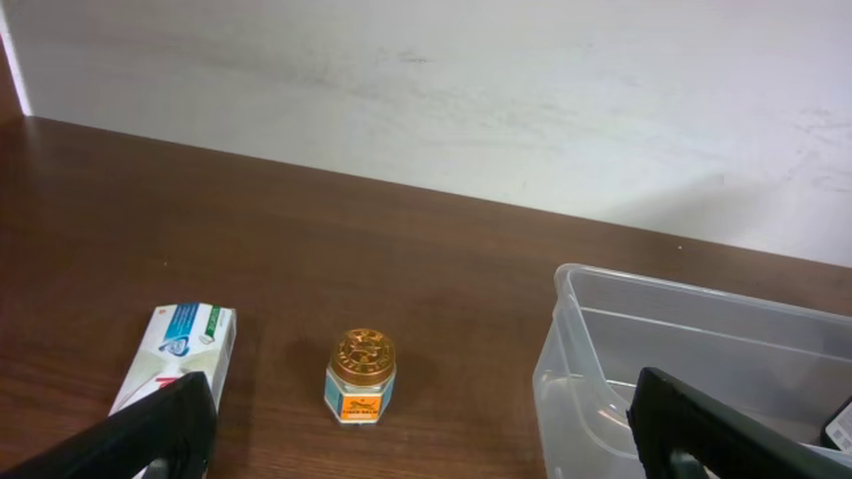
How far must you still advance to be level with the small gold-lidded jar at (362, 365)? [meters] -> 0.126 meters
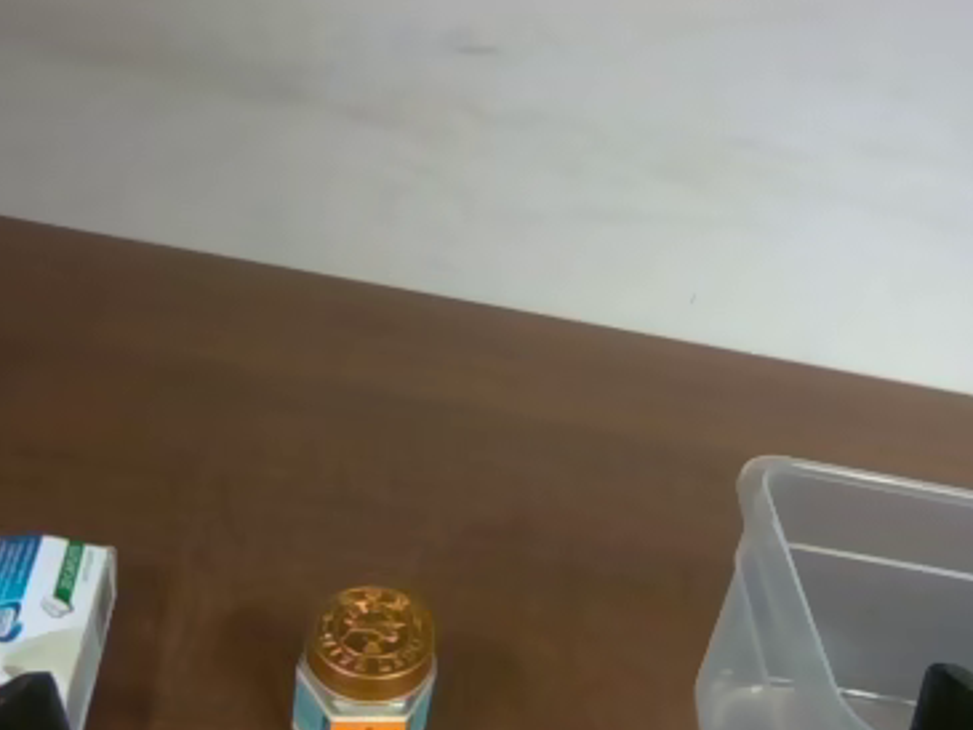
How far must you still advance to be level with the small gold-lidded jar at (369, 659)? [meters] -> 0.126 meters
